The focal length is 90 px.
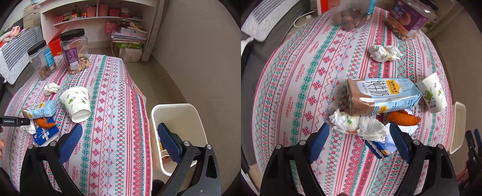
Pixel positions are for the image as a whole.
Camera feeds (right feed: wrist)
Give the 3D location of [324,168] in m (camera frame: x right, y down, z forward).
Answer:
(-0.067, 0.132, 0.133)

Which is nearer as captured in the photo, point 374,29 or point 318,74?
point 318,74

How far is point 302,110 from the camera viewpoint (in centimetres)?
14.6

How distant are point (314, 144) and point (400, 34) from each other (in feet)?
1.007

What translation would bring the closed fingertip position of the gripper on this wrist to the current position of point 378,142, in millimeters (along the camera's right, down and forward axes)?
(33, 37, 13)

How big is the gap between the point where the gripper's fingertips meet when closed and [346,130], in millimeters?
22

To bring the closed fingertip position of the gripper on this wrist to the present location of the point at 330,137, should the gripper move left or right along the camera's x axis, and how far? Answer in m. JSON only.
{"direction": "left", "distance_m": 0.051}

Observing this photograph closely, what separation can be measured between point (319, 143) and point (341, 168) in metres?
0.104

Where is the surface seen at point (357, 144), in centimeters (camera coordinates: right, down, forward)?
(-0.3, 8.0, 15.3)

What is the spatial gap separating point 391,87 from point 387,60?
0.068 meters

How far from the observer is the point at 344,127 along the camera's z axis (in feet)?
0.422

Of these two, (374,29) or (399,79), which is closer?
(399,79)

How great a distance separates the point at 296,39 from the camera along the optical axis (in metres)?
0.177

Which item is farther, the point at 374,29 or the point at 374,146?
the point at 374,29

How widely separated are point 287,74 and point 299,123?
0.108 m

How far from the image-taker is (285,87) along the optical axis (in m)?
0.145

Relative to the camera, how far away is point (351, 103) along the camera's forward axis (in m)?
0.115

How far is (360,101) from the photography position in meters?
0.112

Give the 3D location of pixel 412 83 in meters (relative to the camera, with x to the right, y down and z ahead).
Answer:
(0.099, -0.029, 0.149)

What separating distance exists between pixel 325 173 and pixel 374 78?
0.663 ft

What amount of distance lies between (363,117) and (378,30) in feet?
0.765

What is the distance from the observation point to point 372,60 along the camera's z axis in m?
0.186

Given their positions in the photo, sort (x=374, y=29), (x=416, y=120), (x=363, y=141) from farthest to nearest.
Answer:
1. (x=374, y=29)
2. (x=363, y=141)
3. (x=416, y=120)

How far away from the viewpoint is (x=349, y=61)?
0.174m

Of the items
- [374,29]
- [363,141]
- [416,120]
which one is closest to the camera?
[416,120]

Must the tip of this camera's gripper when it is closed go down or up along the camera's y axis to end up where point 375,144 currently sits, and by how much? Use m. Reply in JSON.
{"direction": "down", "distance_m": 0.042}

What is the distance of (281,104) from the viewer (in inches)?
5.44
